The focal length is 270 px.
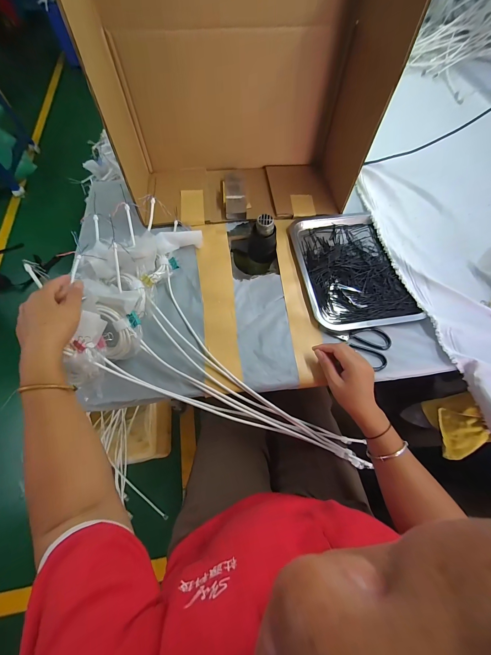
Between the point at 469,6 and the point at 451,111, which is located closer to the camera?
the point at 451,111

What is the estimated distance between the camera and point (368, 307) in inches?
21.21

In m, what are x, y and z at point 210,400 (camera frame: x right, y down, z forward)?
(-0.062, 0.128, 0.470)

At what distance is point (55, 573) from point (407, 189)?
3.034 ft

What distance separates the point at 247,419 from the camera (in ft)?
1.549

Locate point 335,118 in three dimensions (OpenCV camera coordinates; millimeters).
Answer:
(213, -494, 634)

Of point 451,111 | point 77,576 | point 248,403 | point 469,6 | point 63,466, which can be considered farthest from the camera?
point 469,6

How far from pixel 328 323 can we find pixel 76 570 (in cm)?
47.8

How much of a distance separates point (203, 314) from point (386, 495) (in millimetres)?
439

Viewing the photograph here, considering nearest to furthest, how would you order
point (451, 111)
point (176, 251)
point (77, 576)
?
point (77, 576), point (176, 251), point (451, 111)

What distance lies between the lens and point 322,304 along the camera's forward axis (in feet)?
1.804

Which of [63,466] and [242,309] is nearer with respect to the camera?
[63,466]

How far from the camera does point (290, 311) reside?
21.23 inches

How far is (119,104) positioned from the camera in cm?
54.1

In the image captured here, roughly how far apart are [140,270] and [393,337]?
49.2 cm

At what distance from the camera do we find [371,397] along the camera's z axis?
439 mm

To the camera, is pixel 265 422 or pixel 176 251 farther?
pixel 176 251

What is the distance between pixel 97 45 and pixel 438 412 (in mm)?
997

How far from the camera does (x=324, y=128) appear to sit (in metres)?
0.668

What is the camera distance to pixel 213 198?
2.234 ft

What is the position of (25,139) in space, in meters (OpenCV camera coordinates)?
(-1.559, -1.328, 1.892)

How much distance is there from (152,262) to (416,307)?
522 millimetres

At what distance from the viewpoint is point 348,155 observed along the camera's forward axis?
0.586 metres
